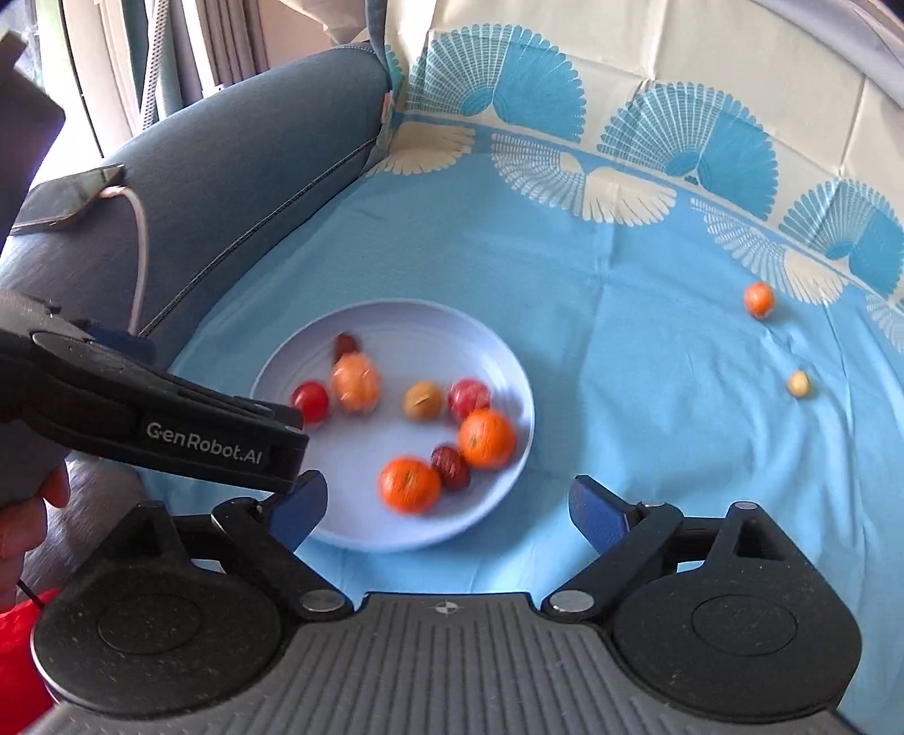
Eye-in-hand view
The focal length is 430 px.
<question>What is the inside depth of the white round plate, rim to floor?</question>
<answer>2 centimetres</answer>
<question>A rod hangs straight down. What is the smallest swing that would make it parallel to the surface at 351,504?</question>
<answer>83°</answer>
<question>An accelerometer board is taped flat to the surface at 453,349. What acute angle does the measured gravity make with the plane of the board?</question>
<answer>71°</answer>
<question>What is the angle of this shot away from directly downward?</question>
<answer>38°</answer>
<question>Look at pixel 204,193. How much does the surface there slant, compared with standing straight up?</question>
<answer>20°</answer>
